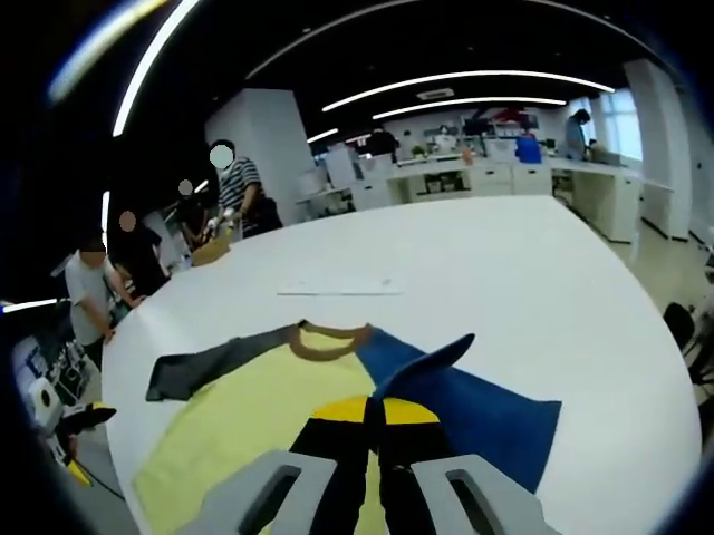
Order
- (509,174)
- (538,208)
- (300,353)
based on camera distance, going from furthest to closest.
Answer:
(509,174), (538,208), (300,353)

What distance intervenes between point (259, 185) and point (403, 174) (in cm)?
136.0

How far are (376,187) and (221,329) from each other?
2066 mm

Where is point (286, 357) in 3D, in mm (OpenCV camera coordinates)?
(-117, 100, 314)

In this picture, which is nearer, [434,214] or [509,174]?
[434,214]

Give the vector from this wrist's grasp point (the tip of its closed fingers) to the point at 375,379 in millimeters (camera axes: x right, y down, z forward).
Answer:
(-4, 46, 118)

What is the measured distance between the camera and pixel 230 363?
1.078ft

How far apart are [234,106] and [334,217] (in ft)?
8.512

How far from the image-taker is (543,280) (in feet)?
0.997

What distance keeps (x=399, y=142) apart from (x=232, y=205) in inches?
197.86

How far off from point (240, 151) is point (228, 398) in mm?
2997

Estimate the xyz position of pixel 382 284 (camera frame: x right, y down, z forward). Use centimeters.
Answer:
(2.4, -0.4, 42.5)

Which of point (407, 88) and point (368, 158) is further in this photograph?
point (407, 88)

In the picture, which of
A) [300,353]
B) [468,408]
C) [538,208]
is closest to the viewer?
[468,408]

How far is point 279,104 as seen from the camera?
2366 millimetres

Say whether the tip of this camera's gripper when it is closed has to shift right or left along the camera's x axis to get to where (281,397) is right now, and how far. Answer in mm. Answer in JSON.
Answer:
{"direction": "left", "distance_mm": 116}

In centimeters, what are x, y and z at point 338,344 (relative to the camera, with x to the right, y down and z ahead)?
(-4.0, 7.8, 31.0)

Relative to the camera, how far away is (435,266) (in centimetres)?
42.9

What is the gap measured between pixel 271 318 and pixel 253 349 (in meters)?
0.086

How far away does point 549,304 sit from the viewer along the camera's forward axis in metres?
0.259

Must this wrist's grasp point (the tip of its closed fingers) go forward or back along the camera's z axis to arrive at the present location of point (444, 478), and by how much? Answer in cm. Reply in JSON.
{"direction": "back", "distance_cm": 7.9}

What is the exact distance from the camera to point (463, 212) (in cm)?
66.6

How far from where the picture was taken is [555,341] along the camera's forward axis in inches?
8.22

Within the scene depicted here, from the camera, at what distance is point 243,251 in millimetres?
1045

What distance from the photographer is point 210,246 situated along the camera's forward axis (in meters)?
1.084

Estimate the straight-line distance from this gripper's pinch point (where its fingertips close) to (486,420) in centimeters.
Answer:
9.9

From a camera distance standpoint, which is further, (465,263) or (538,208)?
(538,208)
